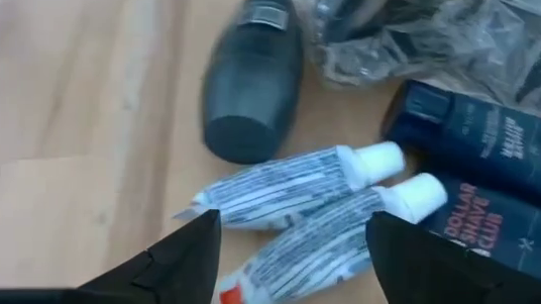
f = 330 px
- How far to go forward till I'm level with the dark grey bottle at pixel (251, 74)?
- 1.7 in
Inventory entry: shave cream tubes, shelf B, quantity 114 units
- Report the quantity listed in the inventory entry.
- The listed quantity is 114 units.
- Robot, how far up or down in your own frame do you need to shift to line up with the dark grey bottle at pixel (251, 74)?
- 1.7 in up
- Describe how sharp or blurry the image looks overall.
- The image is soft and somewhat blurry throughout.
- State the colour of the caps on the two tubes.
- The caps on the two tubes are white.
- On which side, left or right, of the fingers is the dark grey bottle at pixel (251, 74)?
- left
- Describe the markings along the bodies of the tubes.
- Dark lines of small print on a pale background
